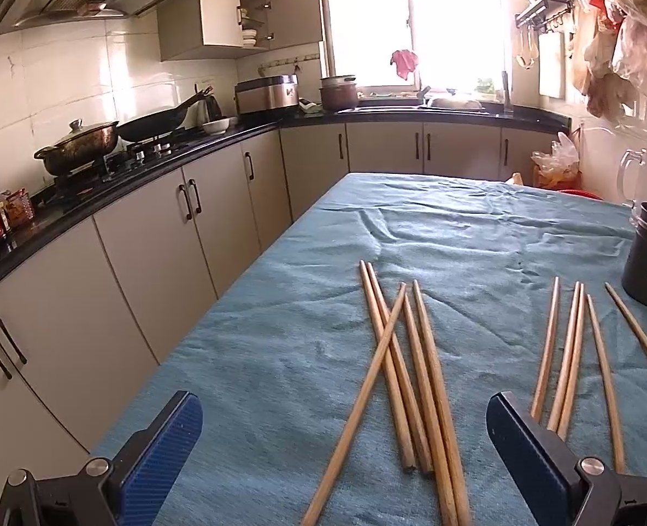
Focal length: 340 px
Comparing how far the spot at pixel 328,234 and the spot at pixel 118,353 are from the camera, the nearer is the spot at pixel 328,234.
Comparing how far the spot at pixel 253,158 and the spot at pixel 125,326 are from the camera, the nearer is the spot at pixel 125,326.
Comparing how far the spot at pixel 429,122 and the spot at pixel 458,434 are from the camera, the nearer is the spot at pixel 458,434.
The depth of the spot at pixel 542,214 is 466 millimetres.
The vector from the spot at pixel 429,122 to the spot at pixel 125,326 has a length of 1455 millimetres.
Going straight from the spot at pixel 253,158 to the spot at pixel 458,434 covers 1469 millimetres.
